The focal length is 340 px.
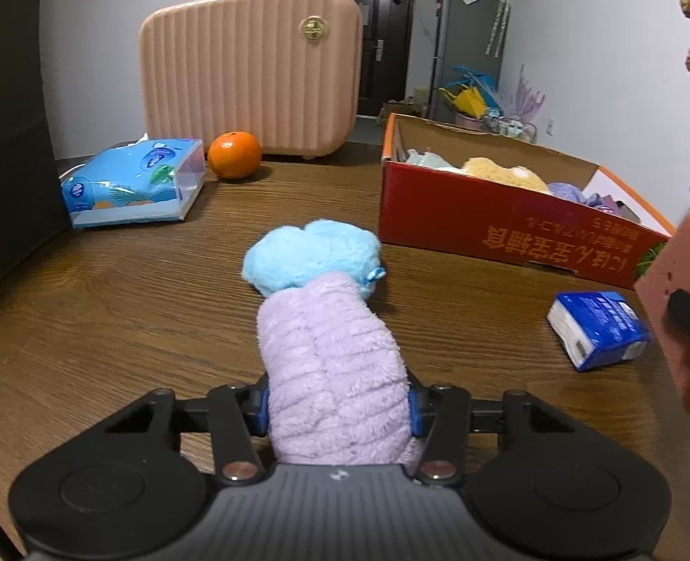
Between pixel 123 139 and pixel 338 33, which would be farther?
pixel 123 139

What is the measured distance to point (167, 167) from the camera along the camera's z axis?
262 mm

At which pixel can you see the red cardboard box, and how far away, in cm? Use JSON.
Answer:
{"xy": [492, 220], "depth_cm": 24.4}

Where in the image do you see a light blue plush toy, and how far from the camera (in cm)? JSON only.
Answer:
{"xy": [308, 256], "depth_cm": 19.4}

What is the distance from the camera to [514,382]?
172mm

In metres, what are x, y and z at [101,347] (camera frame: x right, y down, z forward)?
(-0.152, 0.041, 0.169)

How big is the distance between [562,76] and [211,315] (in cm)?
193.7

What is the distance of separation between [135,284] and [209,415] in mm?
183

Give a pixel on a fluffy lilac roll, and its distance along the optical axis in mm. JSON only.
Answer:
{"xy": [331, 370], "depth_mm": 109}

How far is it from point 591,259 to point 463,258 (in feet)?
0.411

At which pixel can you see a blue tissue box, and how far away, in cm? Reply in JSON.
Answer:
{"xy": [133, 188], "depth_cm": 25.5}

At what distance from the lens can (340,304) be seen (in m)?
0.130

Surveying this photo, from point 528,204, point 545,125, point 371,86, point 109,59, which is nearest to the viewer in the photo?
point 528,204

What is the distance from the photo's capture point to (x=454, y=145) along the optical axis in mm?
420

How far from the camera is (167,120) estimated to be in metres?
0.392

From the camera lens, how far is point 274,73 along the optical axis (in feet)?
1.145

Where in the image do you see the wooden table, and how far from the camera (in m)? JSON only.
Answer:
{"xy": [114, 311], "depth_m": 0.194}

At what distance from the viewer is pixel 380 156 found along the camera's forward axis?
466 millimetres

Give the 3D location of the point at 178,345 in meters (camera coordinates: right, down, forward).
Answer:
(-0.096, 0.037, 0.179)

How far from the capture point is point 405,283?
236mm

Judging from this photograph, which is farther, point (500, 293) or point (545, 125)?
point (545, 125)

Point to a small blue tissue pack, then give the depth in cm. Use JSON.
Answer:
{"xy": [599, 328], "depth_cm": 17.1}

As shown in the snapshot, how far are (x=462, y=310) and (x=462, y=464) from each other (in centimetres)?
16.7
